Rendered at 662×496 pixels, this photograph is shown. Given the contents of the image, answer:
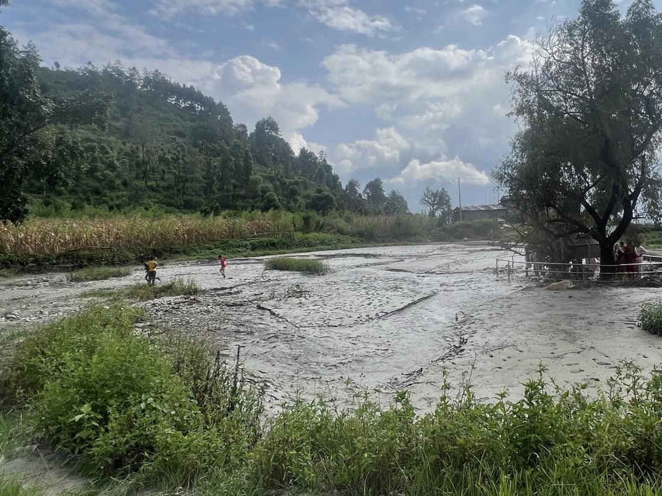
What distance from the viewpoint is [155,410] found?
16.9 ft

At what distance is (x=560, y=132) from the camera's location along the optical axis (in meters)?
18.2

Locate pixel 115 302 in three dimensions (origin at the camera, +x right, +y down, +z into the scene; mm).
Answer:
(-5617, 1472, 14528)

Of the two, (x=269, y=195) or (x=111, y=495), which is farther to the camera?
(x=269, y=195)

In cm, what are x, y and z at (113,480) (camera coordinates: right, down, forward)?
(-176, 194, 453)

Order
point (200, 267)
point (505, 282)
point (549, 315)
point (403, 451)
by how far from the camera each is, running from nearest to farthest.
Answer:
point (403, 451) → point (549, 315) → point (505, 282) → point (200, 267)

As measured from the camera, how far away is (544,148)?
1862 centimetres

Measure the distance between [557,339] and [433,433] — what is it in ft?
23.7

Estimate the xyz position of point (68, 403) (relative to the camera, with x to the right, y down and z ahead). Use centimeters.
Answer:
(-260, 158, 557)

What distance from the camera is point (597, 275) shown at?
19855 mm

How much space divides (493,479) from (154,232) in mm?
37748

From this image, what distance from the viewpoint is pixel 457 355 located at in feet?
32.0

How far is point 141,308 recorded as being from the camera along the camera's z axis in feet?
49.0

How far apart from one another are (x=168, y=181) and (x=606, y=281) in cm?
4962

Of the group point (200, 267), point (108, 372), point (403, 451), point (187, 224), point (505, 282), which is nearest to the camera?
point (403, 451)

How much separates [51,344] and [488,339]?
8.15m

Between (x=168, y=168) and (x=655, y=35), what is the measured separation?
5188 centimetres

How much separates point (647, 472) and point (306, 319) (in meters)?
11.4

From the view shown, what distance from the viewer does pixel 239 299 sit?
1810 centimetres

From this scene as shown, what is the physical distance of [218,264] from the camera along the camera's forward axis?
3392cm

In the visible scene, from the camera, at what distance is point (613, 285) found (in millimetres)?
18195

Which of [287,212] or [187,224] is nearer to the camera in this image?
[187,224]

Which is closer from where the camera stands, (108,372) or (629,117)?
(108,372)
